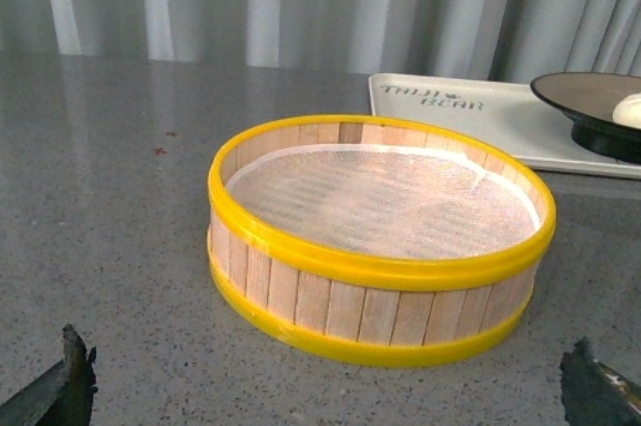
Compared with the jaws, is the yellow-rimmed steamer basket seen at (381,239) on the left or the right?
Right.
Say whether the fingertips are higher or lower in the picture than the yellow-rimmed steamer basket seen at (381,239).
Lower.
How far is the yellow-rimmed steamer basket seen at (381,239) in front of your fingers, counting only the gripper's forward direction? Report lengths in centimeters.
24.3 cm.
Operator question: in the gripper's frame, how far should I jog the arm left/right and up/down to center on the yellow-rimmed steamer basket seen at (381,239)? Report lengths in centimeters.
6.2 cm to the right and 10.4 cm down.
